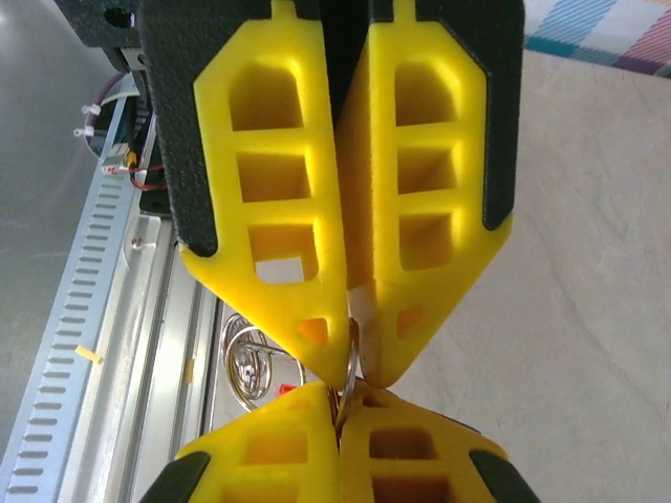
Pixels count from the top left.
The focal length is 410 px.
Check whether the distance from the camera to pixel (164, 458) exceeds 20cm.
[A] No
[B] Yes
B
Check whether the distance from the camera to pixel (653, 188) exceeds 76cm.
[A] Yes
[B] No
B
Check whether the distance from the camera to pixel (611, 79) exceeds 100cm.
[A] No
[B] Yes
A
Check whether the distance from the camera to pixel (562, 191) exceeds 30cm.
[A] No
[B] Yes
B
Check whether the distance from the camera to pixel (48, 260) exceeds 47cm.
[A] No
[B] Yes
A
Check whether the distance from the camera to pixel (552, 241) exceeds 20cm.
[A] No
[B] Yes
B
